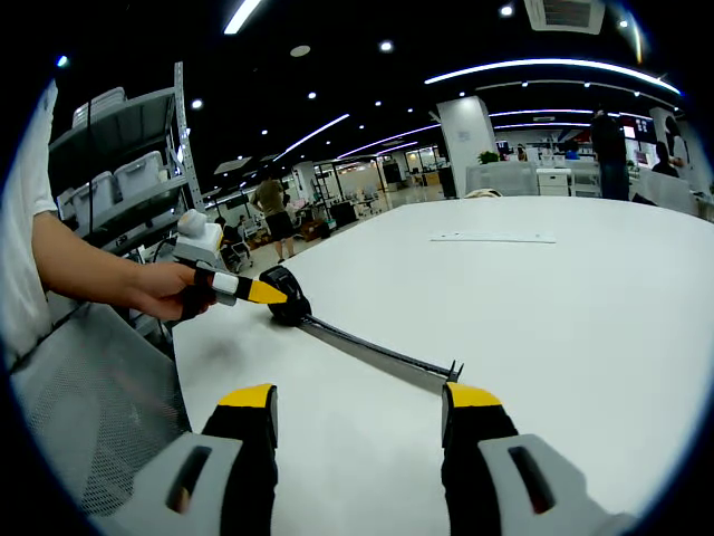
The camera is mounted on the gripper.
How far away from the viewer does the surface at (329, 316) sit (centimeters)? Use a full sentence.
The surface at (329, 316) has a depth from the camera of 34.6 cm.
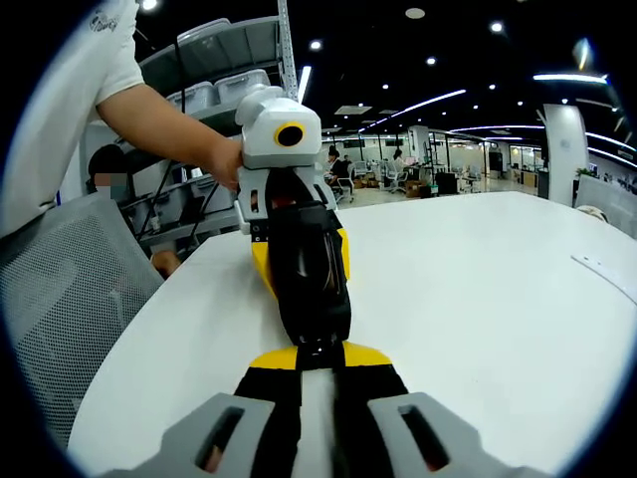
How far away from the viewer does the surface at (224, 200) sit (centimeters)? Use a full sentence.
The surface at (224, 200) has a depth from the camera of 109.7 cm.
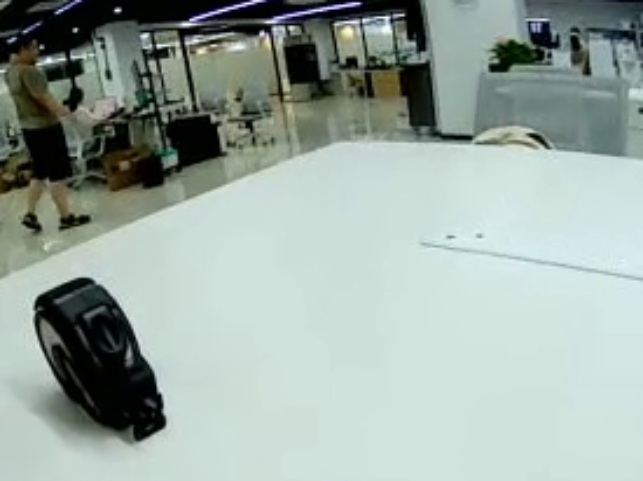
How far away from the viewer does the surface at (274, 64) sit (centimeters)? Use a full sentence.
The surface at (274, 64) has a depth from the camera of 538.6 cm.
